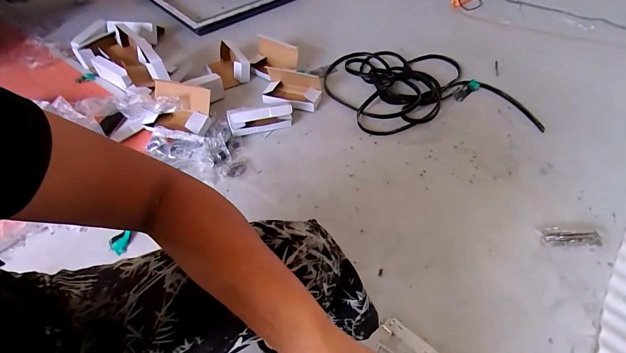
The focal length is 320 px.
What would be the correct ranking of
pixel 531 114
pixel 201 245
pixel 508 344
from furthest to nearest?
pixel 531 114 → pixel 508 344 → pixel 201 245

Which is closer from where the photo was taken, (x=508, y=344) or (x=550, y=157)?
(x=508, y=344)

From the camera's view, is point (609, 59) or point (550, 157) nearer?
point (550, 157)

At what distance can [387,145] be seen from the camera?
1166 millimetres

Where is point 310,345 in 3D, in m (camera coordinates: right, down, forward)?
(-0.002, 0.123, 0.233)

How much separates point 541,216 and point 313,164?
2.316ft

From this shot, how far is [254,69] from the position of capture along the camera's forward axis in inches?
55.59

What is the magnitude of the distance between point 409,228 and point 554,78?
1029 millimetres

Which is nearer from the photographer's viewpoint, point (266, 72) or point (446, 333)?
point (446, 333)

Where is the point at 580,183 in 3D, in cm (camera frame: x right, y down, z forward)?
(86.9, 2.4, 103.6)

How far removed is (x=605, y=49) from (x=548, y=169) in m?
0.89

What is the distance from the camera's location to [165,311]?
0.33 meters

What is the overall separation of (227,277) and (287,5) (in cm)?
203.2

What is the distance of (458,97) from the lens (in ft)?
4.35

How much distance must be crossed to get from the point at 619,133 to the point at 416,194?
87.8cm

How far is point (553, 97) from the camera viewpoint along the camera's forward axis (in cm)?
130.7

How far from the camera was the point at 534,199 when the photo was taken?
99.3 centimetres

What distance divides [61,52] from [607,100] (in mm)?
2424

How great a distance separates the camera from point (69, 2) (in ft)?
5.92

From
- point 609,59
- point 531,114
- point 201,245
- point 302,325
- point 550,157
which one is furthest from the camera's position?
point 609,59

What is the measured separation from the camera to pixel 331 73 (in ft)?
4.84

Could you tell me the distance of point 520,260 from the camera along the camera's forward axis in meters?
0.87

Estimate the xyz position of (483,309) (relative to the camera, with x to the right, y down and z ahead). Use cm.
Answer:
(42.3, 33.0, 79.3)
